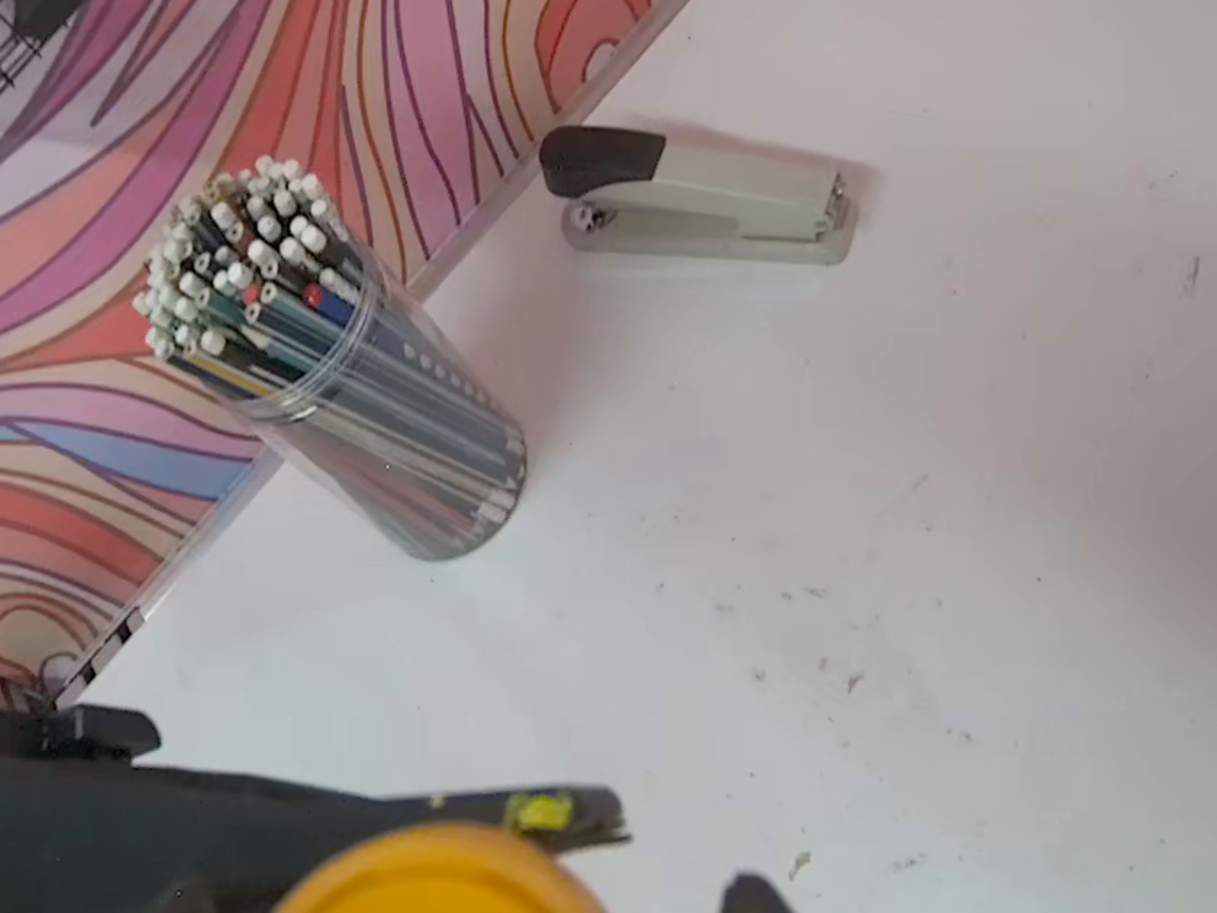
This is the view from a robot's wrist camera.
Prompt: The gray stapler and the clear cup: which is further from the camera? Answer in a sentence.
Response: The gray stapler is more distant.

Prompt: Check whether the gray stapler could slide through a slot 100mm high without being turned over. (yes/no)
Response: Yes.

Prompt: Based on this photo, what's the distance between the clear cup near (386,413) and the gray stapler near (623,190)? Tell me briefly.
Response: Approximately 168mm.

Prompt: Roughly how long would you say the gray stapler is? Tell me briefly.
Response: Best guess, 147mm.

